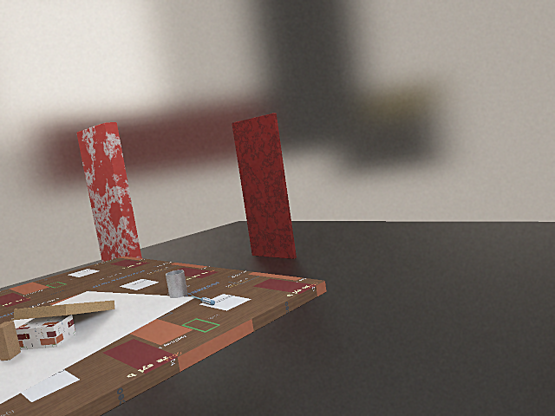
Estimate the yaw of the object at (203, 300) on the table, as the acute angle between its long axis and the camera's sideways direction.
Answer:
about 48 degrees
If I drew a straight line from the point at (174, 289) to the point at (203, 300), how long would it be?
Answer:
about 10.9 centimeters
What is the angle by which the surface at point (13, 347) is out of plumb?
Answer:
about 0 degrees
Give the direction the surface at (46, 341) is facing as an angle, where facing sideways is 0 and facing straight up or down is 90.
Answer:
about 0 degrees
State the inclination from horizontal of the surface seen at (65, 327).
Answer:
about 90 degrees
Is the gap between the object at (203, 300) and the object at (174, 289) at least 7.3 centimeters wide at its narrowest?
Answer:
no
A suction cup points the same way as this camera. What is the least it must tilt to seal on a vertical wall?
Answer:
about 7 degrees
